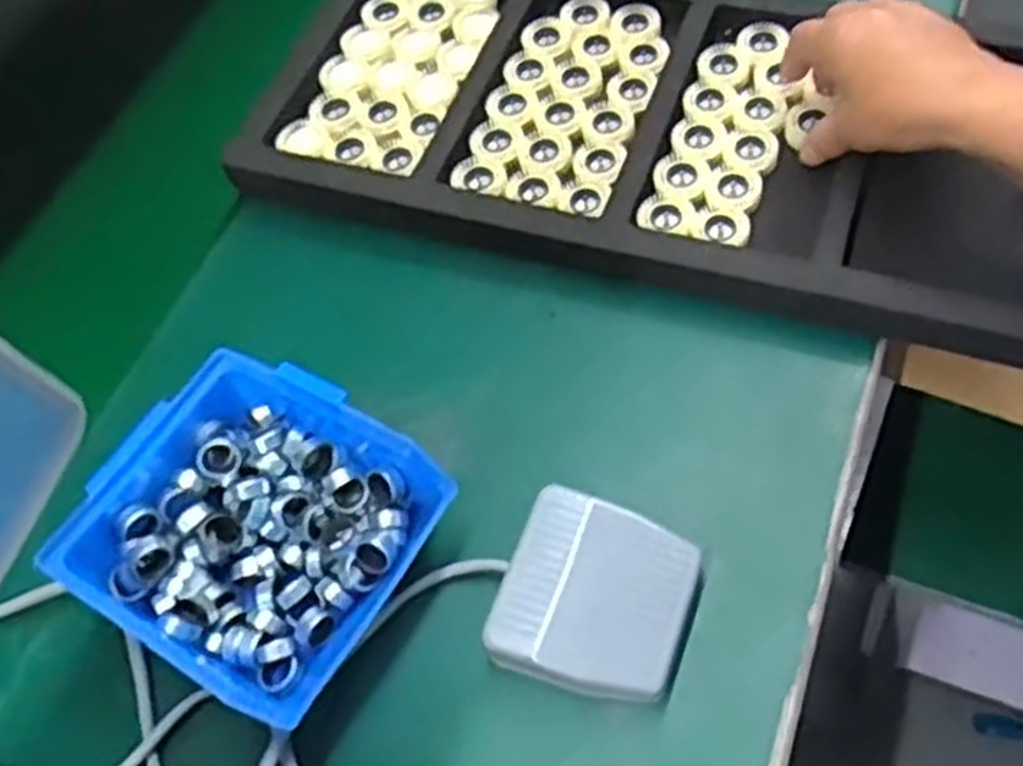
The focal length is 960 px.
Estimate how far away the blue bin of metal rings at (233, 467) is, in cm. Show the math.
Edges: (344, 391), (155, 654)
Real size ≈ 14.8 cm
Size in the image = sqrt((344 - 155)^2 + (654 - 391)^2) = 324 px
Depth = focal length * real size / size in the image = 960 * 14.8 / 324 = 43.9 cm
